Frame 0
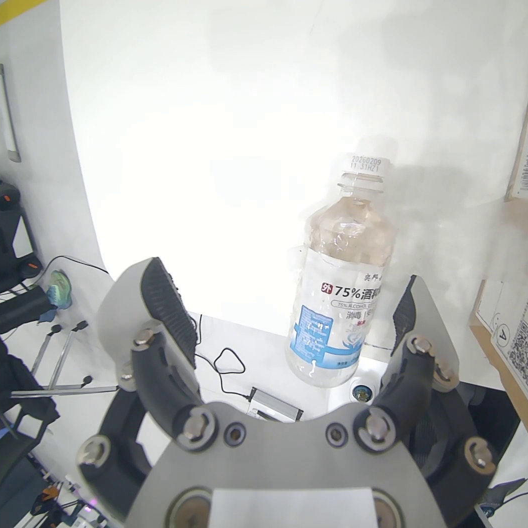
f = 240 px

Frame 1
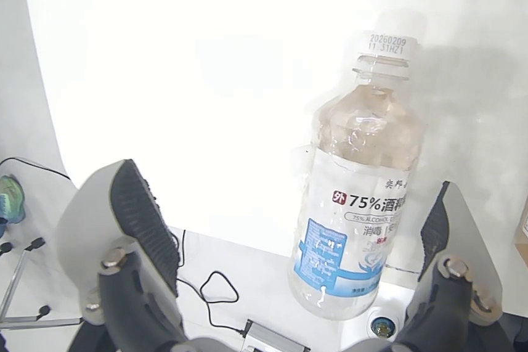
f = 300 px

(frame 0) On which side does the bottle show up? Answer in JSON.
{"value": "right"}

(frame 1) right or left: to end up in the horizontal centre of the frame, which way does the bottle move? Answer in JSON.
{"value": "left"}

